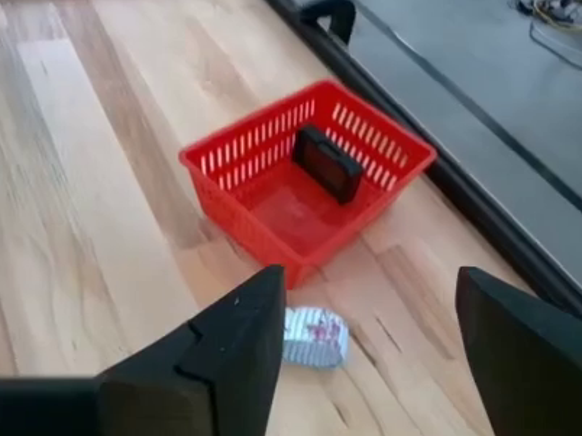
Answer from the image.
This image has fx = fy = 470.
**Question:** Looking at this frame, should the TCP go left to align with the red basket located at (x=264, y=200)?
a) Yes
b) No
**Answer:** a)

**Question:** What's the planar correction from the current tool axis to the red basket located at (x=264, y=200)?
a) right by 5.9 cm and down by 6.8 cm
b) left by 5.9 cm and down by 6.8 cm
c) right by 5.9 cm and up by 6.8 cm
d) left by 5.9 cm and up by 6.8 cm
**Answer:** b)

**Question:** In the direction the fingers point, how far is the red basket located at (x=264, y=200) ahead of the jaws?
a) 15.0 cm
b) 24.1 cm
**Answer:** b)

